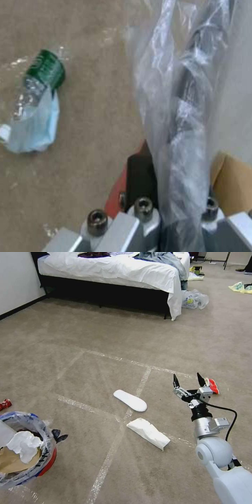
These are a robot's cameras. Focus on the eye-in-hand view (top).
I need the width of the crushed bottle at pixel column 37, row 101. No need to be exact. Don't use digits.

Seventy-six millimetres.

Find the distance between the crushed bottle at pixel column 37, row 101 and the camera. No need to be exact. Don't use digits.

Three hundred ninety-seven millimetres.

